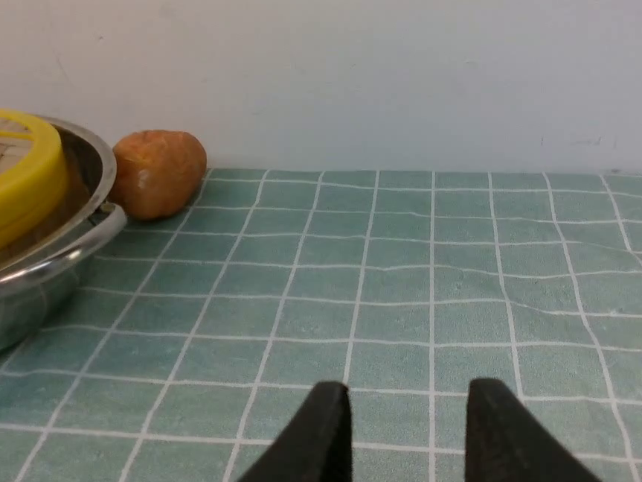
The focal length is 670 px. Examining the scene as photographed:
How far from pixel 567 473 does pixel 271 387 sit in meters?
0.308

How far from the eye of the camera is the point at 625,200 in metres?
0.532

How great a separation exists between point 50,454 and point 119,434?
3.2 centimetres

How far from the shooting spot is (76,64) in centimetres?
59.0

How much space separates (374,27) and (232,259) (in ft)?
0.699

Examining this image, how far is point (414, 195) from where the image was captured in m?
0.562

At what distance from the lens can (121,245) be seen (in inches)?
20.57

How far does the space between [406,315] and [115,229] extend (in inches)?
7.08

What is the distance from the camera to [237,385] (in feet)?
1.257

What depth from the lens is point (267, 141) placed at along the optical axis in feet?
1.990

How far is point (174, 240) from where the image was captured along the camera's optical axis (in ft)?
1.724

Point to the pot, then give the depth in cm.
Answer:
(10, 302), 37.6 cm

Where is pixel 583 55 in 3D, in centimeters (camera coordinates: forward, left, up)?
(52.0, -20.7, 14.7)

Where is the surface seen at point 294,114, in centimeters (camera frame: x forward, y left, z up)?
(58.7, 2.2, 10.9)

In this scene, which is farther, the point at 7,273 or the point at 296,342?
the point at 296,342

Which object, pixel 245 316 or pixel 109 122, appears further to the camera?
pixel 109 122

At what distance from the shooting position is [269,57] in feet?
1.840

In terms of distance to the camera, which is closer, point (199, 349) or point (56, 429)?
point (56, 429)
